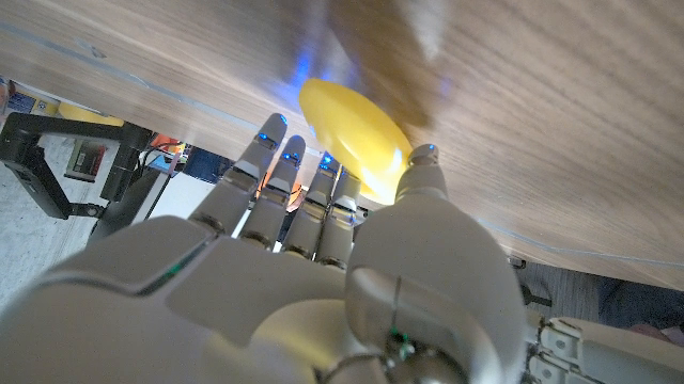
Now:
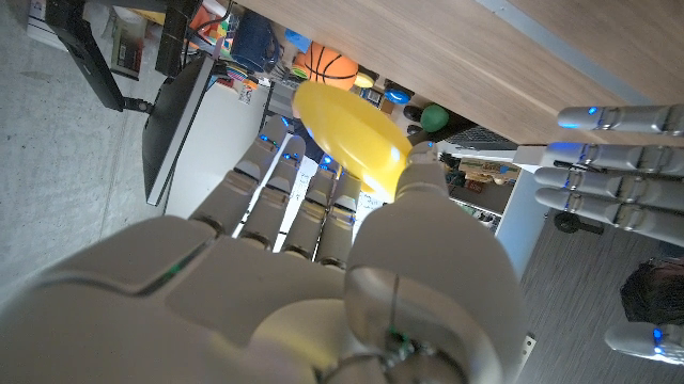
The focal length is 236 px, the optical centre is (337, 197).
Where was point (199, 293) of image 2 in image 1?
on the gripper
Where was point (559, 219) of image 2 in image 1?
hidden
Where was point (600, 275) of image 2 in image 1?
hidden
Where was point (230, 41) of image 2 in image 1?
[187, 155]
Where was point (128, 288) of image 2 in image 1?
on the gripper
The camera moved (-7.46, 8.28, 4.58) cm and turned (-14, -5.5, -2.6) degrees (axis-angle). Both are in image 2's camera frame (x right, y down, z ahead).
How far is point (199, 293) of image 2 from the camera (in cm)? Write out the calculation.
Match in image 1: it moves with the camera, so can't triangulate
Estimated depth ≈ 5.5 cm
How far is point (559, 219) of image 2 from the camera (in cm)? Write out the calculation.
Match in image 1: hidden, so can't triangulate
Estimated depth ≈ 100.5 cm
